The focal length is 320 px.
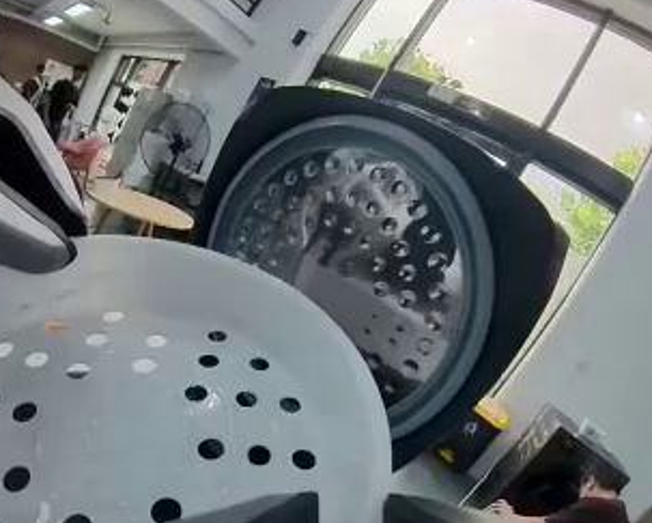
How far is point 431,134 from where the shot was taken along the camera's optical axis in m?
0.184

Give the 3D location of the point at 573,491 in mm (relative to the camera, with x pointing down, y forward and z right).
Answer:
(1248, 1222, 1421)

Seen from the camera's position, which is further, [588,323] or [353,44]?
[353,44]

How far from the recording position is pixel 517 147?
8.619 ft

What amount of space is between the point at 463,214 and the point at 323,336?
0.102 meters

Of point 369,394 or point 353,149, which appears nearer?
point 369,394

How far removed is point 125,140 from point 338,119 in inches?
205.05

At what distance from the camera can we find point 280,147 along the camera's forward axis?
244 millimetres

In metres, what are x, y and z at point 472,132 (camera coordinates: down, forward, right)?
(-1.245, 2.839, 1.313)

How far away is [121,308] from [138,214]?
59.75 inches

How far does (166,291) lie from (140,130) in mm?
4974

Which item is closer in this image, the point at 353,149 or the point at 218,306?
the point at 218,306

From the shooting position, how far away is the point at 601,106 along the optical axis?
229.2 centimetres

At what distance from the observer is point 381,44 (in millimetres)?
3486

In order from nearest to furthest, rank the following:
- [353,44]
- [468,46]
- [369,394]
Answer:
1. [369,394]
2. [468,46]
3. [353,44]

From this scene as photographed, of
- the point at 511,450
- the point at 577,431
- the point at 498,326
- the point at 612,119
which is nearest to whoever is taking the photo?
the point at 498,326

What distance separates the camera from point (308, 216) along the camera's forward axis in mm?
238

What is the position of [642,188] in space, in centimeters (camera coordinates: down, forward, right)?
(-71.3, 188.2, 237.8)

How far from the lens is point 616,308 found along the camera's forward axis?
1.856 meters

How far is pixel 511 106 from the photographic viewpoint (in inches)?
106.57

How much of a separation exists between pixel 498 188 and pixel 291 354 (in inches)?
5.39

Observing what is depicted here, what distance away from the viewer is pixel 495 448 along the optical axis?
194.4cm

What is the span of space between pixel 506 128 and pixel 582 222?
42.26 inches
